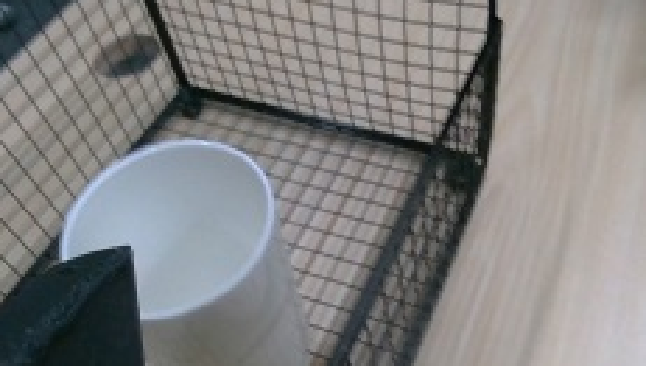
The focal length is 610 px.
Do you think point <261, 258> or the cup at <188, 269> is closer to the camera? Use a full sentence.
=> From the camera's viewpoint, the closer of point <261, 258> and the cup at <188, 269> is point <261, 258>.
Tell me how far into the scene point <283, 230> sits, measured from the camera. Roughly is fine. Use a full sentence.
=> Point <283, 230> has a depth from the camera of 331 mm.
Does point <362, 230> or point <275, 222> sit farther from the camera? Use a full sentence.
=> Between point <362, 230> and point <275, 222>, the one lying at greater depth is point <362, 230>.
Tell me the distance between the camera and point <571, 124>. Roughly is fine. Use a full sentence.
=> The range from the camera to point <571, 124> is 356 mm.
